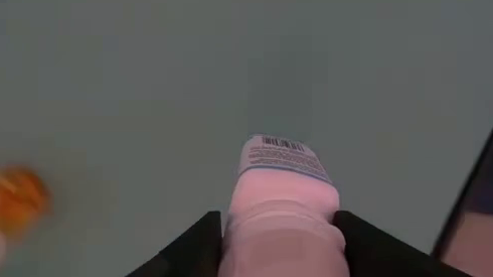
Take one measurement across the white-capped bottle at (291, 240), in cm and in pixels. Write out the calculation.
Real size ≈ 3.4 cm
Endpoints: (225, 231), (344, 248)
Size in the image = √((344 − 225)² + (248 − 231)²) = 120 px
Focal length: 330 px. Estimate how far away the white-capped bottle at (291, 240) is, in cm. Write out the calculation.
Depth = focal length × real size ÷ size in the image = 330 × 3.4 ÷ 120 = 9.3 cm
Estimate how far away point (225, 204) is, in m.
0.225
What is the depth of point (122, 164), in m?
0.211
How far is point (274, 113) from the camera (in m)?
0.209
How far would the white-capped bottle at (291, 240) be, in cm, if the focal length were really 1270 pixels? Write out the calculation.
Depth = focal length × real size ÷ size in the image = 1270 × 3.4 ÷ 120 = 36.0 cm
